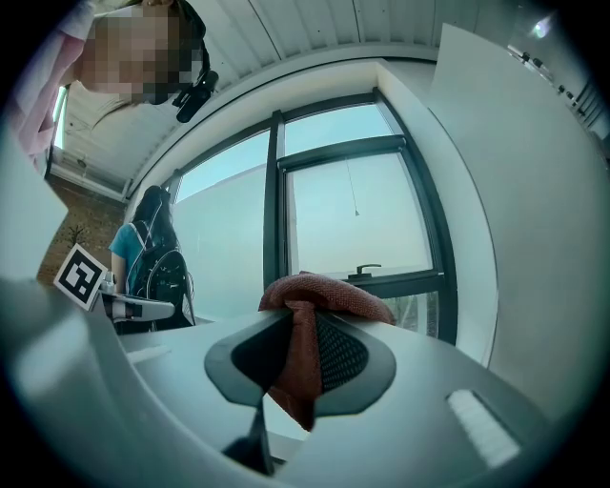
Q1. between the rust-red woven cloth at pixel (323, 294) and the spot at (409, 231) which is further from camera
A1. The spot at (409, 231)

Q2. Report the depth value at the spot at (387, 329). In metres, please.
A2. 0.064 m

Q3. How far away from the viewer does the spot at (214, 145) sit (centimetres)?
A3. 134.9 cm

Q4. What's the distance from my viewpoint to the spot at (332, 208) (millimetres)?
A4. 842 mm

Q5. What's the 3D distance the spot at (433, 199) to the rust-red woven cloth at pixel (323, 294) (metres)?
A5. 0.840 m

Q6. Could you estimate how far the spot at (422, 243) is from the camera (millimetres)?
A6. 650 mm

